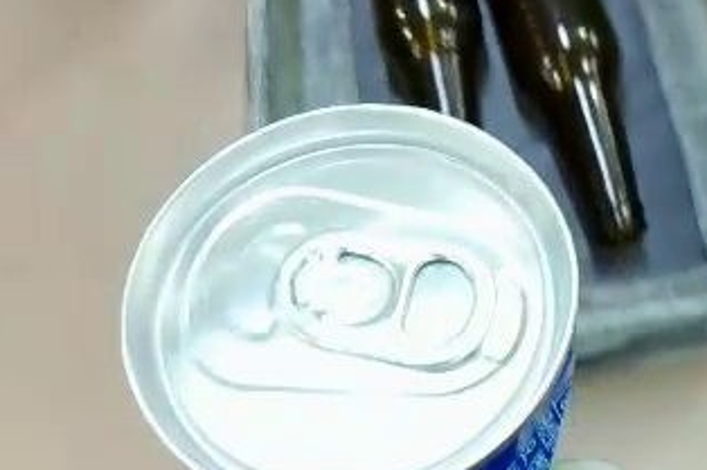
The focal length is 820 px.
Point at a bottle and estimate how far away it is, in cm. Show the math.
Position in the image: (552, 25)
Edges: (515, 81), (617, 47)
Span in pixels = √((617 − 515)² + (81 − 47)²) = 108 px
Actual span ≈ 5.2 cm
Distance from the camera = focal length × actual span / span in pixels = 820 × 5.2 / 108 = 39.5 cm
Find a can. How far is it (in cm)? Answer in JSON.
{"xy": [347, 309], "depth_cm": 10.4}
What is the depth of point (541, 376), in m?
0.096
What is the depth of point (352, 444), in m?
0.097
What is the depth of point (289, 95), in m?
0.410
